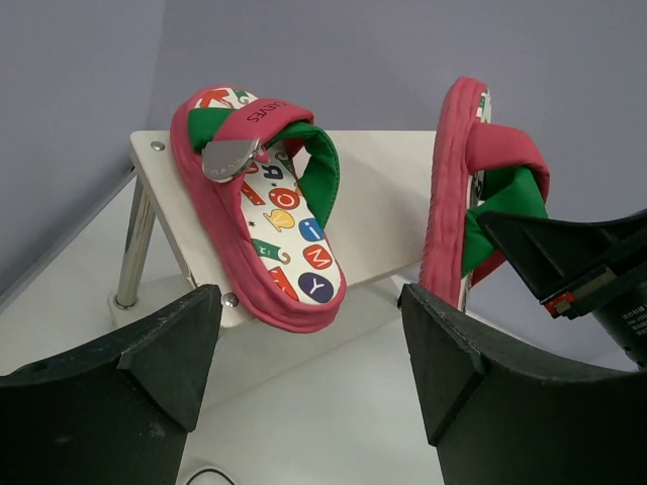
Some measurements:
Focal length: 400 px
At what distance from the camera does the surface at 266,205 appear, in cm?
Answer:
Maybe 30.4 cm.
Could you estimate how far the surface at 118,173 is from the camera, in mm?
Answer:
729 mm or so.
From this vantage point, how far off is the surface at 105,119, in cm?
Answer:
About 61.0 cm from the camera.
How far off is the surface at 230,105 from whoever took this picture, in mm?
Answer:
The depth is 357 mm.
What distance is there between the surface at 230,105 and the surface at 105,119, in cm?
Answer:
Around 36.8 cm.
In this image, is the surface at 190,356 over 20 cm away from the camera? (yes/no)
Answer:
no
